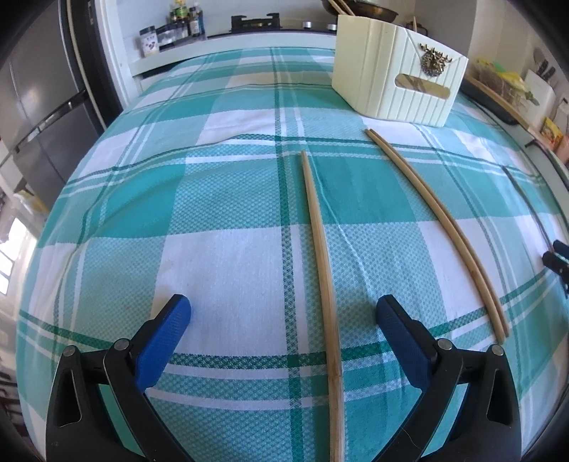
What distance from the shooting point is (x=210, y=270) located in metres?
0.120

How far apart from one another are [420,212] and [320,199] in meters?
0.080

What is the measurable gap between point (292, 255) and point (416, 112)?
251mm

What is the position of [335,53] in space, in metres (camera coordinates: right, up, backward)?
(0.075, 0.256, -0.225)

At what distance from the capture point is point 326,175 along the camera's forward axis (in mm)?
162

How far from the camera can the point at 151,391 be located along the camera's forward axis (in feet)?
0.261

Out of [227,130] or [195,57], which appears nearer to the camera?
[227,130]

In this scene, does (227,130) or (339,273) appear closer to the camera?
(339,273)

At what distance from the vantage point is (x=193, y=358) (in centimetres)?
9.3

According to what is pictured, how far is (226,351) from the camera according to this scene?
9.6 cm

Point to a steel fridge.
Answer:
(42, 106)

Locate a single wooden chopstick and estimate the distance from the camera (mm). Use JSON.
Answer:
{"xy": [320, 267], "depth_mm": 119}

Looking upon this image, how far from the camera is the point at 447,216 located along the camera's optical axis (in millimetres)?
139

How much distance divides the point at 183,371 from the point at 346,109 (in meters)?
0.295

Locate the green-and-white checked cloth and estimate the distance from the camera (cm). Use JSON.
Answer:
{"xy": [221, 269], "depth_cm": 12.0}

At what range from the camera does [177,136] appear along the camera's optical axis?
197 millimetres

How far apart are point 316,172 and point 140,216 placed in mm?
140

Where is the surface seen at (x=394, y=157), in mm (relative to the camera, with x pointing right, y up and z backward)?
(103, 71, -174)

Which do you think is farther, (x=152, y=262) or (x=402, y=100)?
(x=402, y=100)

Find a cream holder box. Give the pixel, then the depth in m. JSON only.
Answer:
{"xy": [395, 85], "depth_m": 0.179}

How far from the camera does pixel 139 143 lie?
7.79 inches
